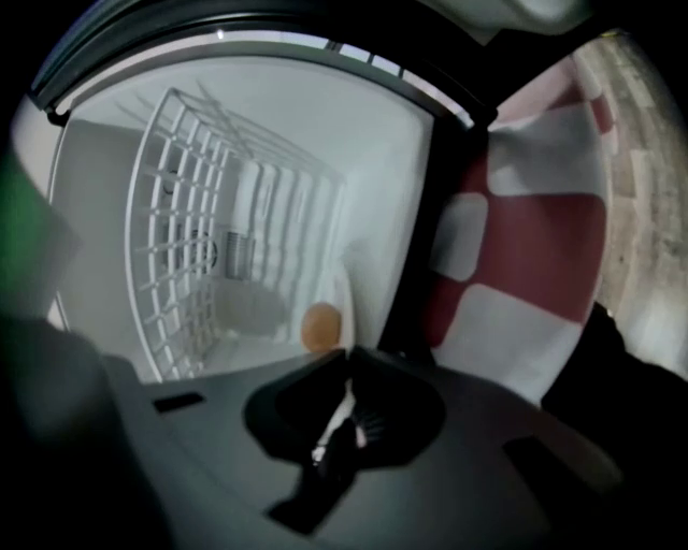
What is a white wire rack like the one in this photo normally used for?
It is normally used to hold or separate items, such as dishes or food.
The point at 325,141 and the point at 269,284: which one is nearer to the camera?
The point at 325,141 sits closer.
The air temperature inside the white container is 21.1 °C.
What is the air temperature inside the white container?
The air temperature inside the white container is 21.1 °C.
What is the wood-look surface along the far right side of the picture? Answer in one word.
Floor
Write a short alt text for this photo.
A gripper reaches toward a white container holding a white wire rack and a rounded orange-brown object.
